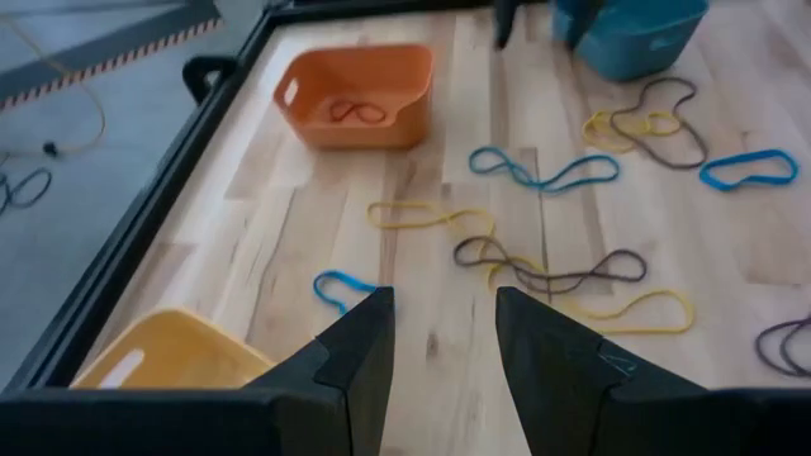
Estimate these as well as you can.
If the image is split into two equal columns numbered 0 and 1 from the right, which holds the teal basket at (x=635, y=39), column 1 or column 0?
column 0
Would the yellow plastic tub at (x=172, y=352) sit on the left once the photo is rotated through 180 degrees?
no
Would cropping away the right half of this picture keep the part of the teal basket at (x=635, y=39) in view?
no
